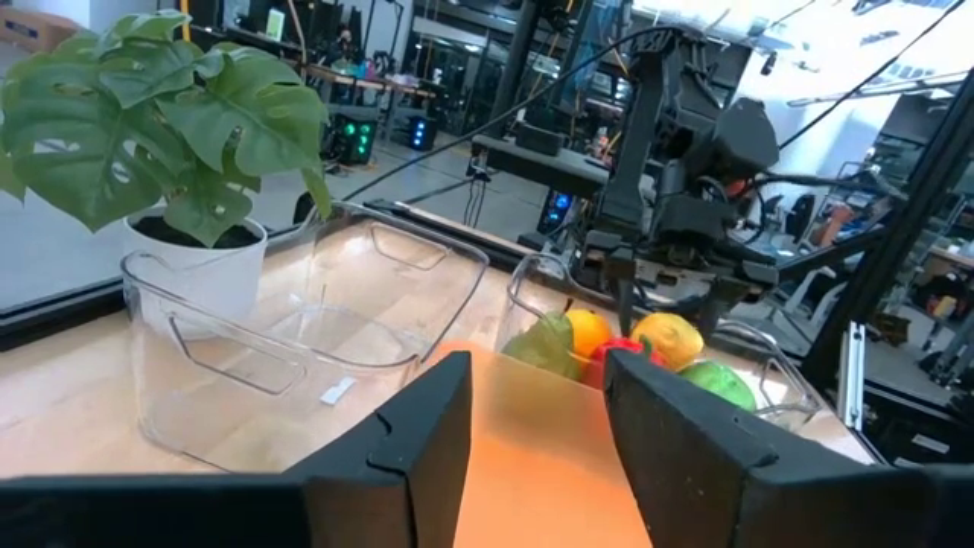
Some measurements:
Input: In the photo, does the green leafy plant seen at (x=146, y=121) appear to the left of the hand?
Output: Yes
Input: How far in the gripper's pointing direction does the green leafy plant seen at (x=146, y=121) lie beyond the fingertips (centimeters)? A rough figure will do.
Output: 19 cm
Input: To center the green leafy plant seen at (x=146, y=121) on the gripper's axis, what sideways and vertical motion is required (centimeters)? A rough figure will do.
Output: Left: 21 cm / up: 5 cm
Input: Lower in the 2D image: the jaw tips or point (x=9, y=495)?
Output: Point (x=9, y=495)
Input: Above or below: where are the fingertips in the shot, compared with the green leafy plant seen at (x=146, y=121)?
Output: Below
